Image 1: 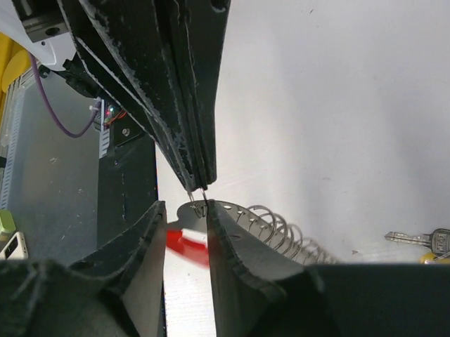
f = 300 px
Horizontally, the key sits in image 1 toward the right.
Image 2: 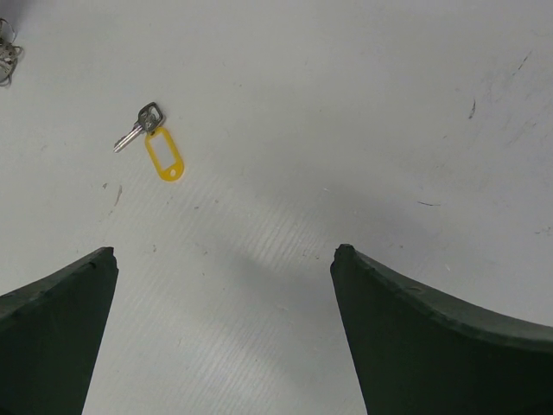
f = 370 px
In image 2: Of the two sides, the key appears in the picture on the left.
